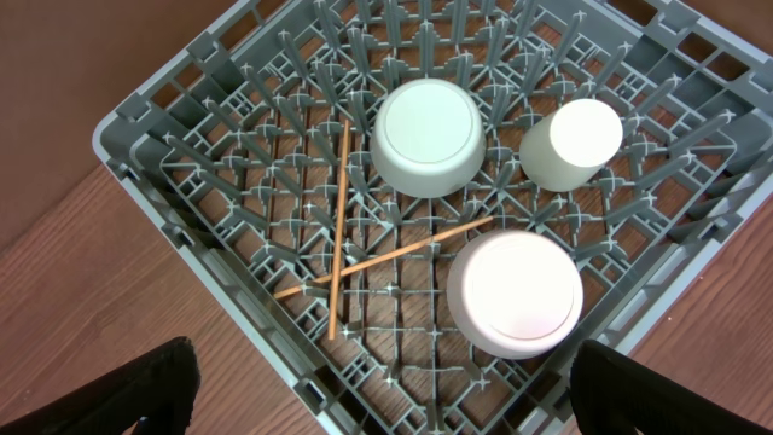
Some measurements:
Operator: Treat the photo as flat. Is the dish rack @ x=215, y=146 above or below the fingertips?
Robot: above
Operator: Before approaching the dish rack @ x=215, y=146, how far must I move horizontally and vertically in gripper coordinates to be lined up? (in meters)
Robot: 0.202 to the left, 0.047 down
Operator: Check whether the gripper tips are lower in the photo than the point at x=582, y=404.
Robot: no
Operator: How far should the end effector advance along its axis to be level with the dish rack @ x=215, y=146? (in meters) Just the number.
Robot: 0.384
